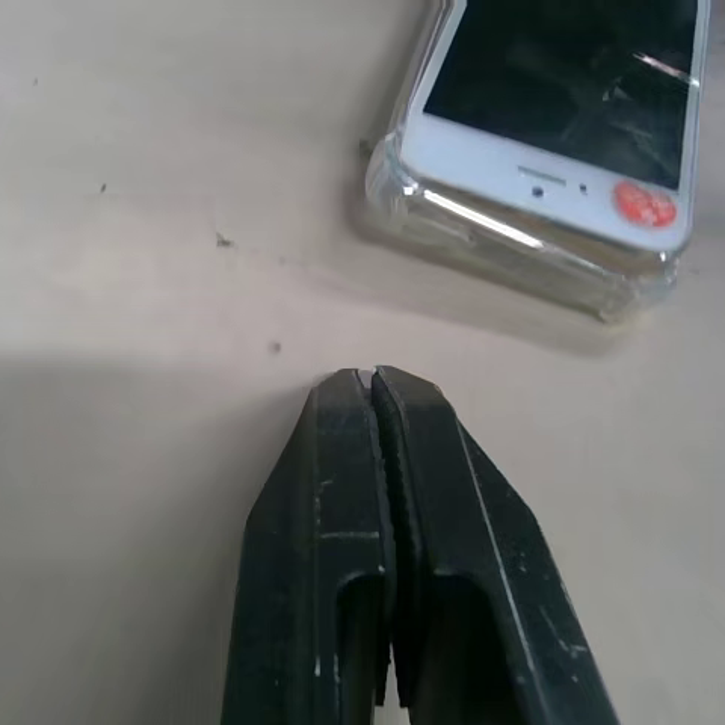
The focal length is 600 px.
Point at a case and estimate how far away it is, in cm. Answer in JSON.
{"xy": [552, 260], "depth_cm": 11.2}
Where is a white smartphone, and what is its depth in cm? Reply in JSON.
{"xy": [552, 109], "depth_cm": 12.2}
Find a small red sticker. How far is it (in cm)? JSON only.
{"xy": [647, 207], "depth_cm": 11.3}
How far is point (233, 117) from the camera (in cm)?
12.8
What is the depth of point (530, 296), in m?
0.11
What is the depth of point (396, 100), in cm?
13.2
